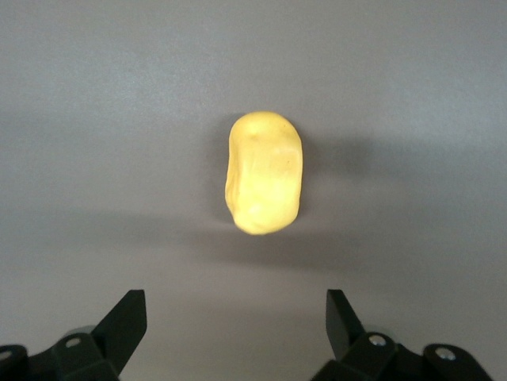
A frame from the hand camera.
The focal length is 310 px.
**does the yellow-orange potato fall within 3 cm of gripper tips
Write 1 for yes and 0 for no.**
0

